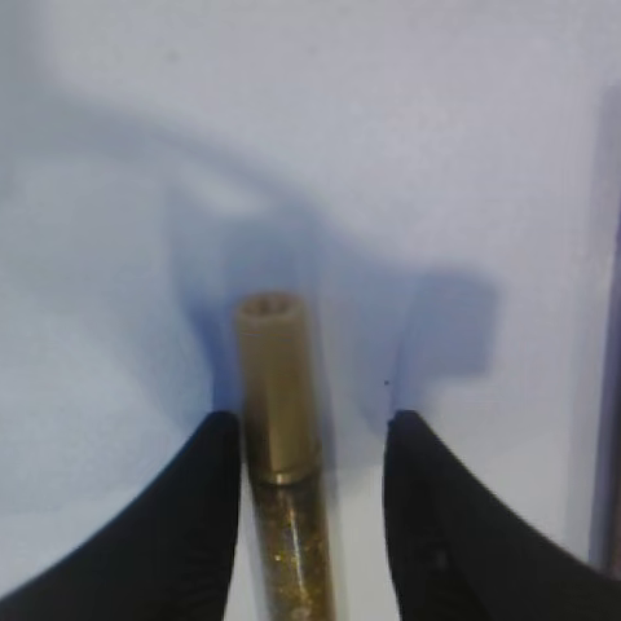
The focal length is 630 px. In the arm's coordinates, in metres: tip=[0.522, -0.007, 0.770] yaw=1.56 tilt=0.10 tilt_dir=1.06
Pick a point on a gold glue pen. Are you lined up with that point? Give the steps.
Gold glue pen: at (278, 440)
Going straight down, the gripper lands at: (314, 457)
Error right in the image ≈ -0.007 m
Error up in the image ≈ 0.008 m
Image right, in the arm's axes = (cos(yaw), sin(yaw)) = (cos(1.56), sin(1.56)) = (0.011, 1.000)
Image up, in the arm's axes = (-sin(yaw), cos(yaw)) = (-1.000, 0.011)
Move = error right × image right + error up × image up = -0.007 × (0.011, 1.000) + 0.008 × (-1.000, 0.011) = (-0.008, -0.007) m
Goal = tip + move = (0.522, -0.007) + (-0.008, -0.007) = (0.514, -0.014) m
Length of the move = √((-0.008)² + (-0.007)²) = 0.011 m
Lined up (within 0.02 m)? 0.011 < 0.02, so yes
